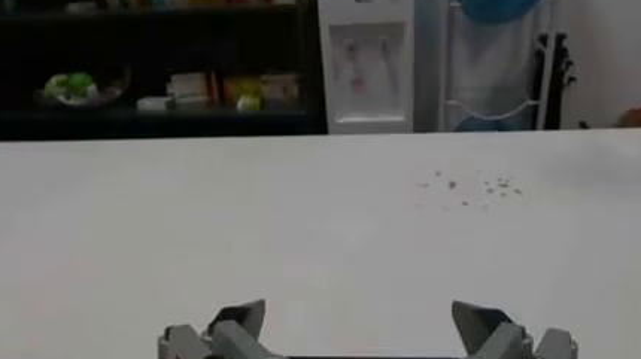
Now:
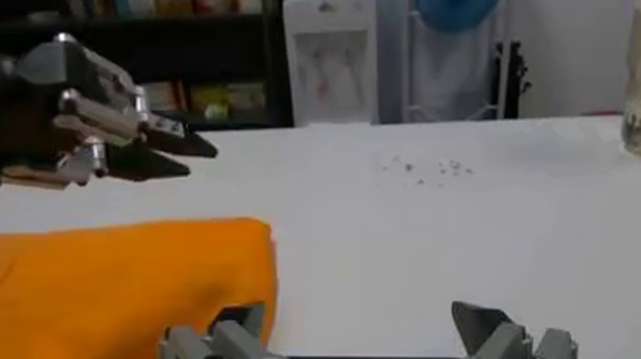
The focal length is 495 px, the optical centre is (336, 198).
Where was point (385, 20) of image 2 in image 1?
[423, 10]
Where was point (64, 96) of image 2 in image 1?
moved
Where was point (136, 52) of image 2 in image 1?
[170, 43]
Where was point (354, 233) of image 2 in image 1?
[392, 262]
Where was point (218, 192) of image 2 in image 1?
[248, 208]
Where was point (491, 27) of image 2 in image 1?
[535, 18]
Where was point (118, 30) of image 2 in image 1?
[152, 20]
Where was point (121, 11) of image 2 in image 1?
[155, 1]
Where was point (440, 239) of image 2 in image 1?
[487, 273]
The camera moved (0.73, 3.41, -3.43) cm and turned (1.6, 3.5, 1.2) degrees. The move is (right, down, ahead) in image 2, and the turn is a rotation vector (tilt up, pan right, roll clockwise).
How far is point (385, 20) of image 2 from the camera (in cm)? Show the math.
In image 1: (423, 10)
Lens distortion: small
Corrected for the turn = (423, 10) rotated by (-1.6, -3.5, -1.2) degrees = (388, 26)
Shift in y = 26 - 20 = 6 px, too small to triangulate
Depth ≈ 189.2 cm
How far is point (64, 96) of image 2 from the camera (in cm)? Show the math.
In image 1: it moved, so can't triangulate
Depth ≈ 23.1 cm
